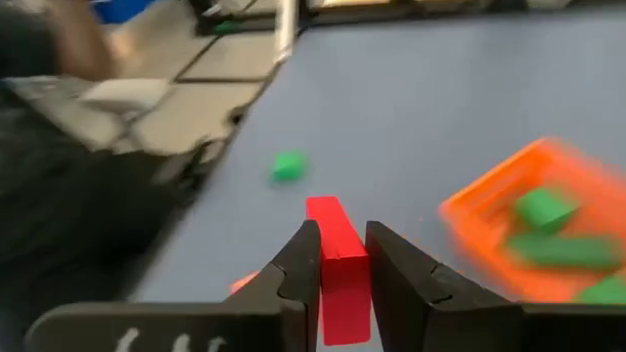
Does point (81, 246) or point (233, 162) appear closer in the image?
point (233, 162)

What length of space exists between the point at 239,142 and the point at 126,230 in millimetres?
358

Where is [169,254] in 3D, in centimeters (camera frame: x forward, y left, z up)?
(34.6, 15.2, -8.3)

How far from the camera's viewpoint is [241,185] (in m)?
0.398

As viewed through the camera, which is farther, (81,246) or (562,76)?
(81,246)

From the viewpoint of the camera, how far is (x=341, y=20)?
24.91 inches

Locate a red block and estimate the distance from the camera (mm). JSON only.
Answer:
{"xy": [337, 260], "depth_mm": 89}

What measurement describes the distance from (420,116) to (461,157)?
0.085 metres

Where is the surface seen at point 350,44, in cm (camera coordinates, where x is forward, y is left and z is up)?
(59.1, -6.6, 23.4)

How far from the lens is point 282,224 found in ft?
1.127

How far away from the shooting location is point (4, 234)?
21.83 inches

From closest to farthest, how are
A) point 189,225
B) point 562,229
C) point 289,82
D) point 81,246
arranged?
point 562,229 < point 189,225 < point 289,82 < point 81,246

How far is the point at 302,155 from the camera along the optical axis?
414 millimetres

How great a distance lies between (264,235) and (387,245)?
0.874 feet

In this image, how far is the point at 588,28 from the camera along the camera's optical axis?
47.1 centimetres

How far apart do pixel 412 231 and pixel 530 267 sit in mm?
94

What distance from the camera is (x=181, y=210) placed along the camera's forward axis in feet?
1.277

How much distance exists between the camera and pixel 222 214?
0.370 metres
